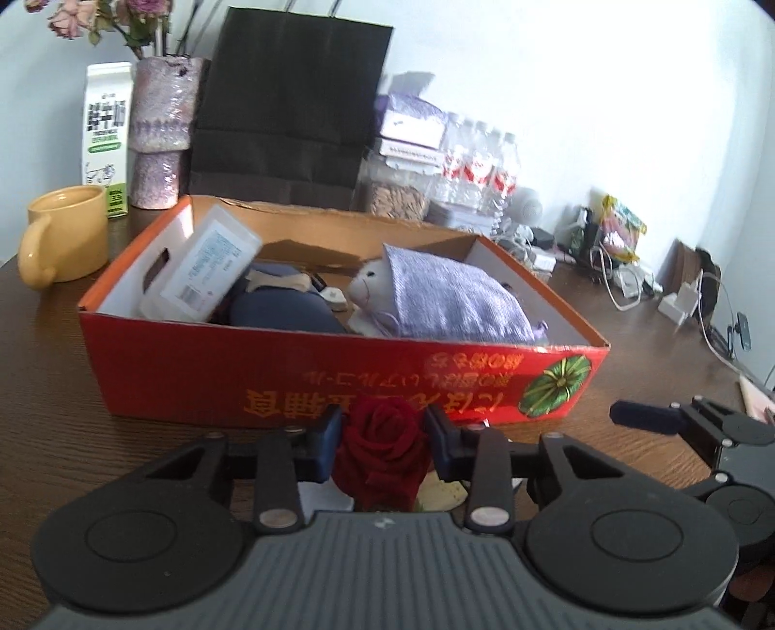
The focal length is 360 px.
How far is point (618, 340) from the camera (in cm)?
43.5
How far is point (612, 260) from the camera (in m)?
0.765
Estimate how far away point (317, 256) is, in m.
0.376
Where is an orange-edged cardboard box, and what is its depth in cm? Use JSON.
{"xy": [157, 370], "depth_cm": 15.0}
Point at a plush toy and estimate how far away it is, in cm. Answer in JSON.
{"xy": [410, 294], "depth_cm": 24.3}
